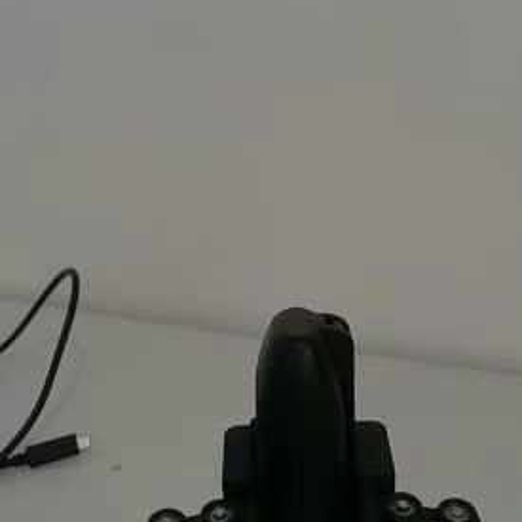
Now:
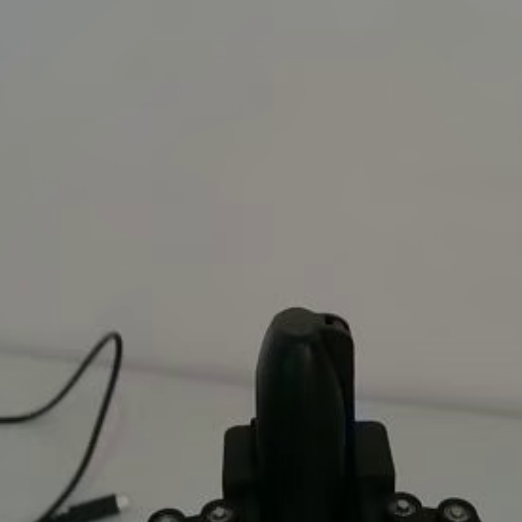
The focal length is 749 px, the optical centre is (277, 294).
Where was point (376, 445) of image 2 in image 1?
on the gripper
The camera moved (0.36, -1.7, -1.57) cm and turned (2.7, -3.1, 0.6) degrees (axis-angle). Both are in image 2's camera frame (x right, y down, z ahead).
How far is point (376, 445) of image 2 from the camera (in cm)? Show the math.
Match in image 1: it moves with the camera, so can't triangulate
Depth by eye ≈ 16.2 cm
